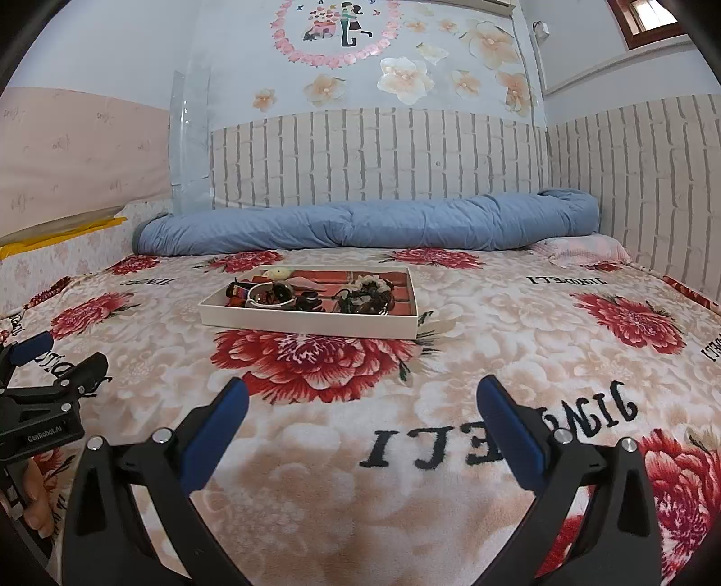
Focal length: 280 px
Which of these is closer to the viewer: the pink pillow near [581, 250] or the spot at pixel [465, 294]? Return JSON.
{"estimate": "spot at pixel [465, 294]"}
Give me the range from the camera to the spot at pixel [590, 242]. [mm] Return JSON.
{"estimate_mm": 731}
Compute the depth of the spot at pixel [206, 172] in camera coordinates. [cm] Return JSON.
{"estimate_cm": 124.0}
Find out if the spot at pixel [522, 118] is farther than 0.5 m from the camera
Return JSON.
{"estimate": true}
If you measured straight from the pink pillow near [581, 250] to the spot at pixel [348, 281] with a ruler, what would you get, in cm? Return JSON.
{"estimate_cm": 80.6}
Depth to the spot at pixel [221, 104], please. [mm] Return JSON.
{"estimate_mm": 1114}
